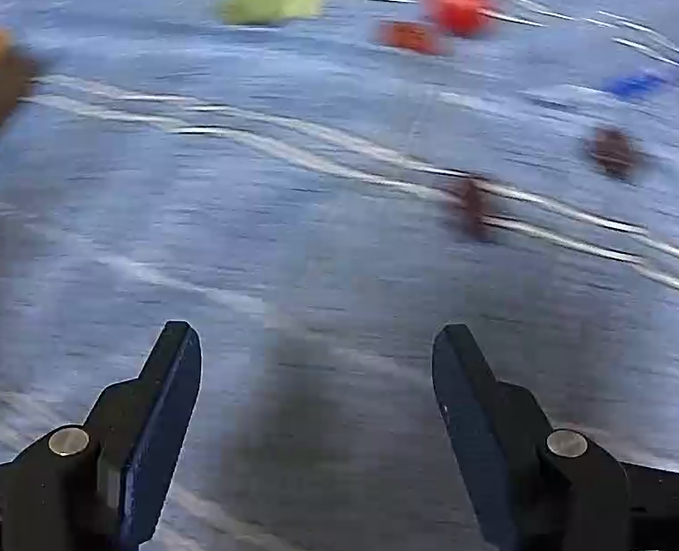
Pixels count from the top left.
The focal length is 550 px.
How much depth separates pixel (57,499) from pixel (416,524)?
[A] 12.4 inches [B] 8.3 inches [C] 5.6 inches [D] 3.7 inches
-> D
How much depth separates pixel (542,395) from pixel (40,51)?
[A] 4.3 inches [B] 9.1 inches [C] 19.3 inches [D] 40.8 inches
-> A
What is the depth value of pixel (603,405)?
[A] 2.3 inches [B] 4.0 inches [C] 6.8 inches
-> C
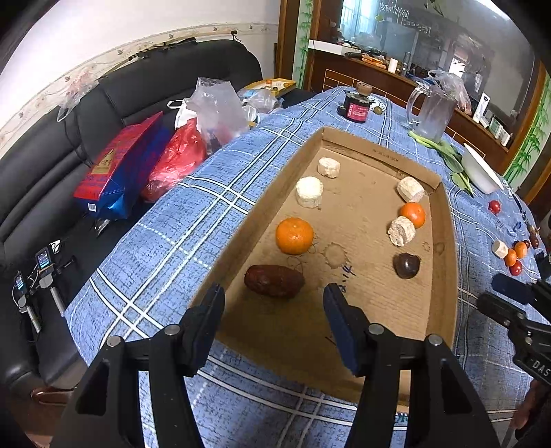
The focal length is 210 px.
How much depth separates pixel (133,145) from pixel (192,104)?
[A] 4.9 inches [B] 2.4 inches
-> A
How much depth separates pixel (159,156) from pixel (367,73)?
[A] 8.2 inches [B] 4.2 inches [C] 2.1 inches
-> A
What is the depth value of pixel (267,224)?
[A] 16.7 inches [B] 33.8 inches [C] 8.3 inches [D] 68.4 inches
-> C
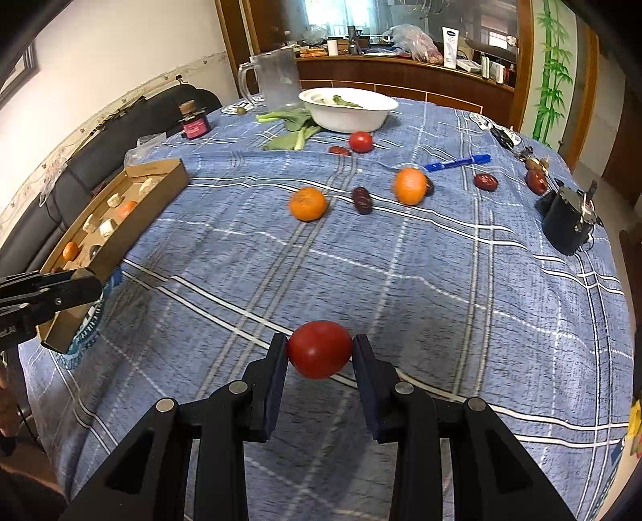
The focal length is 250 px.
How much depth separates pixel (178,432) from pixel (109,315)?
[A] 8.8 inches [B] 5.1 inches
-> B
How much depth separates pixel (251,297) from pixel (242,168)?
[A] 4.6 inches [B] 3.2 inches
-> A
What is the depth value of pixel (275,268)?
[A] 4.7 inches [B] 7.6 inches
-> B
